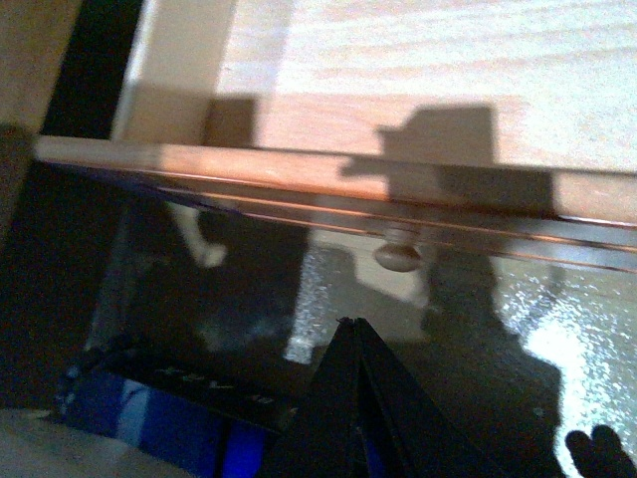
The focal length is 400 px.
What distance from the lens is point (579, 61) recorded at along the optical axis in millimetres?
207

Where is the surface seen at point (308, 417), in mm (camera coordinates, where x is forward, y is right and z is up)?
(66, -2, -29)

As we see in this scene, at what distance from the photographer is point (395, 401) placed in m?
0.070

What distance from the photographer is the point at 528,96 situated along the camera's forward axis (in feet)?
0.703

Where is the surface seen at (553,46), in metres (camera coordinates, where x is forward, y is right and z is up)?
(0.213, 0.128, 0.107)

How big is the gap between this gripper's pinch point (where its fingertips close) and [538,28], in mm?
216

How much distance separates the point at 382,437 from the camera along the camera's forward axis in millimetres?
72

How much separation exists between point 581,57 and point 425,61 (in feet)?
0.267

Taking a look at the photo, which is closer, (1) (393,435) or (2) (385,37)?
(1) (393,435)

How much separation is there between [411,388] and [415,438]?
1.2 centimetres

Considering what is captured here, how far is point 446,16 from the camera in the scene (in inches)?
9.35

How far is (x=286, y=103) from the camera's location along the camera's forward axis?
0.887 feet

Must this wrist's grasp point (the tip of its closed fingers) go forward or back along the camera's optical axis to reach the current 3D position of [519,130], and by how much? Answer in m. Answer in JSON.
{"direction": "forward", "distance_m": 0.113}

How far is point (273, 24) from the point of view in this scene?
285mm

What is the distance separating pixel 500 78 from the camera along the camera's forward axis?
0.221m

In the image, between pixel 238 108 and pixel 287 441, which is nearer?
pixel 287 441

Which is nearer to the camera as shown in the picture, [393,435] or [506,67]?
[393,435]

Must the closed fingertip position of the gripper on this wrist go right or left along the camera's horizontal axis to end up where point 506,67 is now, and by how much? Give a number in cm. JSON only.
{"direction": "right", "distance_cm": 9.7}

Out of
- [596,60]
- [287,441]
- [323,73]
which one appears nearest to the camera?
[287,441]

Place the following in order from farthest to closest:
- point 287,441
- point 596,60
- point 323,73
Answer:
point 323,73 → point 596,60 → point 287,441

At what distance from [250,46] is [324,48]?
2.41 inches

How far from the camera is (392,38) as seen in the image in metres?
0.248

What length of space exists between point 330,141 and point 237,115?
7.8cm

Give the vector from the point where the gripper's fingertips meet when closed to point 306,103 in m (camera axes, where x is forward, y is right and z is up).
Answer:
(0.164, -0.016, 0.117)

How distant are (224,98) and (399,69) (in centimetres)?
12.9

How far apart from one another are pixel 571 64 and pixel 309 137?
0.152 meters

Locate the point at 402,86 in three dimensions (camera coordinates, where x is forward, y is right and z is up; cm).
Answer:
(24.1, 5.1, 9.6)
